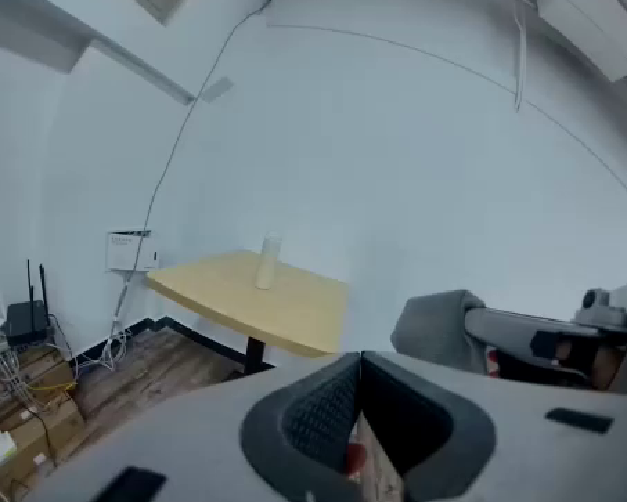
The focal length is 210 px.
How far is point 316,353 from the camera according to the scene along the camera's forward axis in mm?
474

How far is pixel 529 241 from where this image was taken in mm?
795

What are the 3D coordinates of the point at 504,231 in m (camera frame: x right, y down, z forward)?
(1.014, -0.102, 0.829)

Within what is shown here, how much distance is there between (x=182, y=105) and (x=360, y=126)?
1011 mm

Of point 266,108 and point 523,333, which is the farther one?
point 266,108

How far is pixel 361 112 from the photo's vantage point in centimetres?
92.3

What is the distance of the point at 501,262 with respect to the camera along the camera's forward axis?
2.799ft

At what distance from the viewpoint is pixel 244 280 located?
0.759 metres

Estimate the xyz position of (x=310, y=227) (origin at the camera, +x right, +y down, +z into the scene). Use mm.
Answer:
(-15, -118, 1052)

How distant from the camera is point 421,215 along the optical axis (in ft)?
3.038

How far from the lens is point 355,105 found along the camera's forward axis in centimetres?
92.5

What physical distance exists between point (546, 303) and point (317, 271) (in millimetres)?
1463

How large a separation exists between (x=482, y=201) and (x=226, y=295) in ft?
3.975

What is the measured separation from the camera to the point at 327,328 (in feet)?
1.888

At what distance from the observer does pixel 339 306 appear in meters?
0.744

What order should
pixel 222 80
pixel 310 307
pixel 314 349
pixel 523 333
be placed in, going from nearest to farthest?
pixel 523 333 < pixel 314 349 < pixel 310 307 < pixel 222 80

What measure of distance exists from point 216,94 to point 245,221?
31.74 inches

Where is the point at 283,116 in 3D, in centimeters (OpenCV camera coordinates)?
(-18.4, -71.0, 101.0)

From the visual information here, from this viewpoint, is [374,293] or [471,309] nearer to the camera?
[471,309]

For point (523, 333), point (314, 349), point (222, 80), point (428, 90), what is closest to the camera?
point (523, 333)

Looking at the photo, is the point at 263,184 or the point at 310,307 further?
the point at 263,184

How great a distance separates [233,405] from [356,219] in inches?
38.95

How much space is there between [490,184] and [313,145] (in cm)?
96.0
